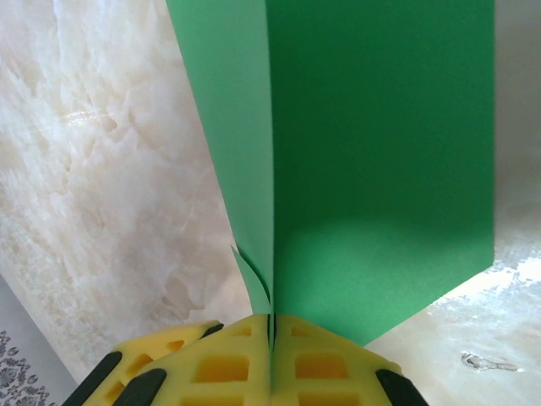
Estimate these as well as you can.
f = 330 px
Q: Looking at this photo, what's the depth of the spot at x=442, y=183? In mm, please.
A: Around 87 mm
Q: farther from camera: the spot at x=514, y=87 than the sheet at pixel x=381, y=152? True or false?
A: False
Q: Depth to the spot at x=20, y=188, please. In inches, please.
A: Around 11.9 in
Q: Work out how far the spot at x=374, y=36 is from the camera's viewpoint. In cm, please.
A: Around 8.2 cm
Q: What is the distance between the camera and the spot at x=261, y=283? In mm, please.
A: Around 148 mm
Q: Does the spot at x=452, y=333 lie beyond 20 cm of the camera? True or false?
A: False
